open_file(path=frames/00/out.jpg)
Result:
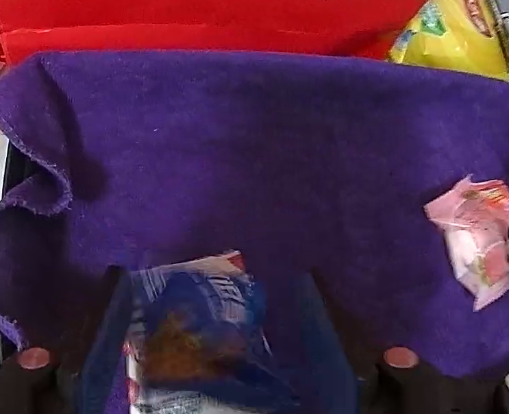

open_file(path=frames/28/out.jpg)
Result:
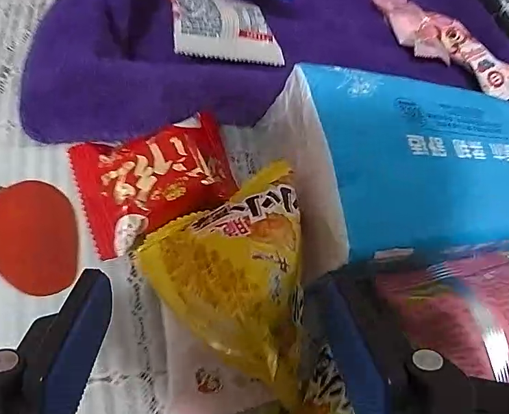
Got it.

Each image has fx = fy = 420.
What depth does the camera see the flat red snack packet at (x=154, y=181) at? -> 0.161m.
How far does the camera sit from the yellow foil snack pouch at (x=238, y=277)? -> That's 0.126m.
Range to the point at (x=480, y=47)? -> Roughly 0.284m from the viewpoint.
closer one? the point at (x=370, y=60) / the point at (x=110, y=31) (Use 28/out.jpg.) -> That would be the point at (x=110, y=31).
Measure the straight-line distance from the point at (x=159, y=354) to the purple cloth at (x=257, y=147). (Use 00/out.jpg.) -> Straight line: 0.119m.
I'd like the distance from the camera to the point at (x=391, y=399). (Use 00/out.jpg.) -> About 0.071m.
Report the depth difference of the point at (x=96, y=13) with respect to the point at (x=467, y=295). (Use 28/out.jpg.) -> It's 0.023m farther away.
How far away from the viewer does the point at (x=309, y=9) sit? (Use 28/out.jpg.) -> Around 0.280m.
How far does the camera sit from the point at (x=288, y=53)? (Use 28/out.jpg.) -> Close to 0.246m.
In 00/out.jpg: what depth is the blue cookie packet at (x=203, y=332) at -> 0.152m, roughly.
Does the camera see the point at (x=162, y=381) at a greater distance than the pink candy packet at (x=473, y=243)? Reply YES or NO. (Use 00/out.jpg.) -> NO
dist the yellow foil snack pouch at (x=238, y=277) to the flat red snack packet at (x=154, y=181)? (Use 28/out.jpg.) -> About 0.058m, straight-line.
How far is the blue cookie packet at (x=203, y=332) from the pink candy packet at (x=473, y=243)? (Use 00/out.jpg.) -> About 0.153m apart.
